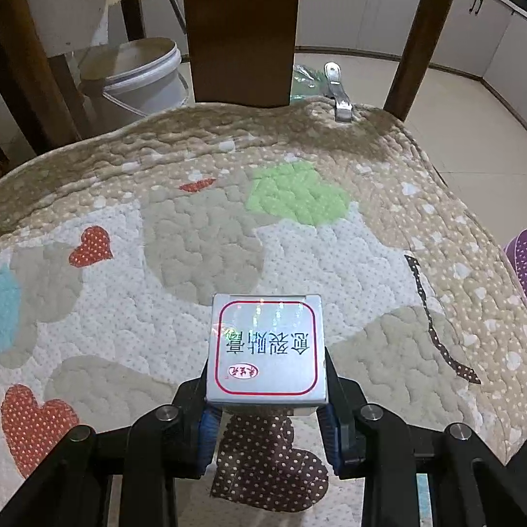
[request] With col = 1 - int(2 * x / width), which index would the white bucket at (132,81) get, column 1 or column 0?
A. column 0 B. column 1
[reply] B. column 1
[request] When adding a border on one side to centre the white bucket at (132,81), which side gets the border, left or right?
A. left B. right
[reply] A. left
